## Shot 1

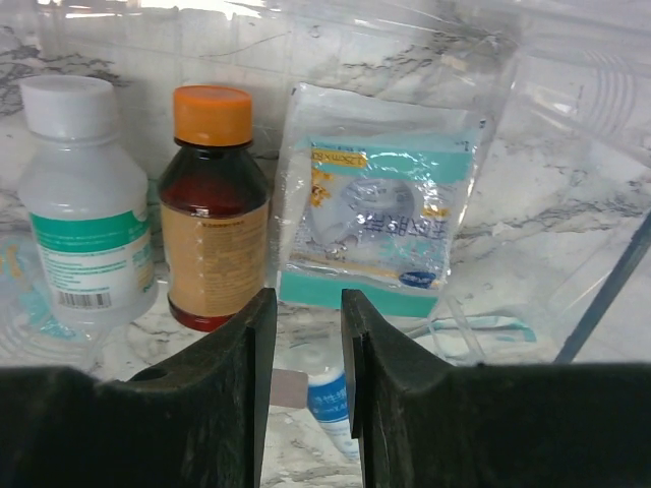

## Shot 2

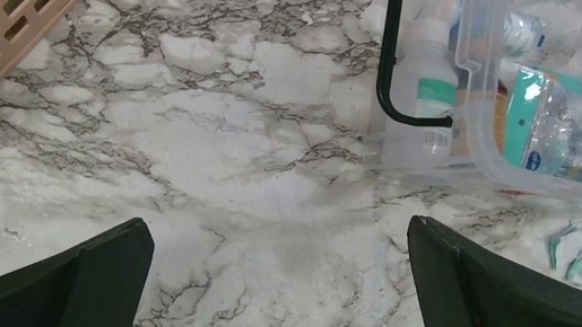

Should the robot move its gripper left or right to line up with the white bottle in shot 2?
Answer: Right.
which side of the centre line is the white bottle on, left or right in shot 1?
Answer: Left.
